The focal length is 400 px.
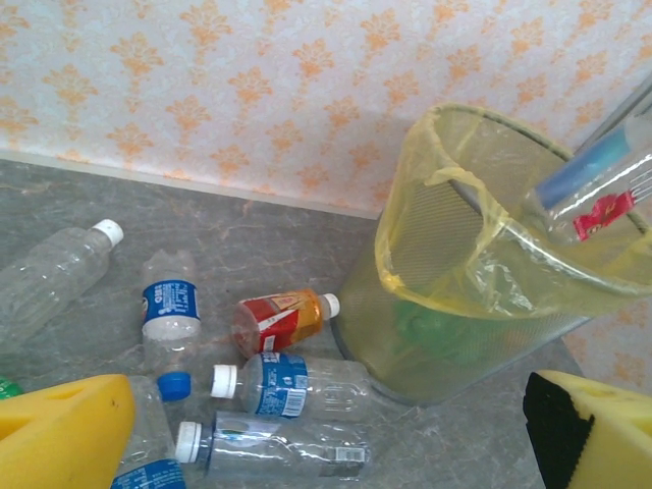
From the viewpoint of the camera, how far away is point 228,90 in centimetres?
54.7

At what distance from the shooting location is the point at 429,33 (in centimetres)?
54.2

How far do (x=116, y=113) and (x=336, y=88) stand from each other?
0.305 m

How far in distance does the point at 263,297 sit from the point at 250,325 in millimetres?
36

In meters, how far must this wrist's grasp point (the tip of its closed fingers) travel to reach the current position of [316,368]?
0.328

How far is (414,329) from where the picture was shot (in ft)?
1.312

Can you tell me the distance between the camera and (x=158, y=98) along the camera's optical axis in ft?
1.752

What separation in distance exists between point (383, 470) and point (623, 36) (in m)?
0.703

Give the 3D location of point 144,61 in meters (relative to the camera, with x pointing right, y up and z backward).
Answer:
(-0.221, 0.230, -0.497)

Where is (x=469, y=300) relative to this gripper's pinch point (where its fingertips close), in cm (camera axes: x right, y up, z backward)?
(11.5, -0.8, -22.1)

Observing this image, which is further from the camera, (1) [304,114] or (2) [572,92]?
(2) [572,92]

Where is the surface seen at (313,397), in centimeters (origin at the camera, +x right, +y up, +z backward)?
(-0.8, -15.0, -39.5)

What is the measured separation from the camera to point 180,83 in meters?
0.525

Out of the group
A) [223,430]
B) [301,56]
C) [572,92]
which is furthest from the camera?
[572,92]

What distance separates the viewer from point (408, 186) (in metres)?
0.354

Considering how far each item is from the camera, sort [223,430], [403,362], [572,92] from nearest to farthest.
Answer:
[223,430] < [403,362] < [572,92]

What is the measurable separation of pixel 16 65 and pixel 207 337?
1.294 feet

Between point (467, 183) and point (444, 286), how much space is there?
0.087m

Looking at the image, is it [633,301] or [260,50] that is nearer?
[633,301]

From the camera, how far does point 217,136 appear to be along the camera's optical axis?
1.949 ft

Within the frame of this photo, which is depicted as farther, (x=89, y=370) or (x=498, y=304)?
(x=89, y=370)

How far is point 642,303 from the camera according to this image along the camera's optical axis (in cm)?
65.9

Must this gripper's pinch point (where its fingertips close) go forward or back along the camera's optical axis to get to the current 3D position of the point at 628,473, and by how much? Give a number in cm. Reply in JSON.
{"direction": "back", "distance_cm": 3.2}

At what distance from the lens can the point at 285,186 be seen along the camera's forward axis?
692 mm

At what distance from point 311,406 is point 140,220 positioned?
326 mm

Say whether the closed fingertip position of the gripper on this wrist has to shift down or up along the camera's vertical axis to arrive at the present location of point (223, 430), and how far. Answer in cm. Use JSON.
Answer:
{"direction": "down", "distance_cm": 12.5}

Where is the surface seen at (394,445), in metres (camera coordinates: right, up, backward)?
(0.083, -0.227, -0.451)
